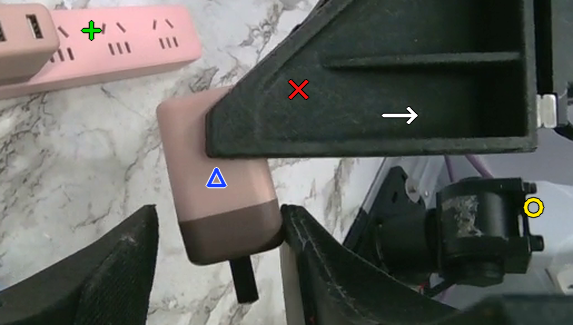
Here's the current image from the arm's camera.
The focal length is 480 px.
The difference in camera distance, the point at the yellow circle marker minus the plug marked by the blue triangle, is 0.28 metres.
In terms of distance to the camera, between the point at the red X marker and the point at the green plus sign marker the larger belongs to the point at the green plus sign marker.
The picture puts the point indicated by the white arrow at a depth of 0.13 metres.
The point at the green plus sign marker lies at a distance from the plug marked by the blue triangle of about 0.22 metres.
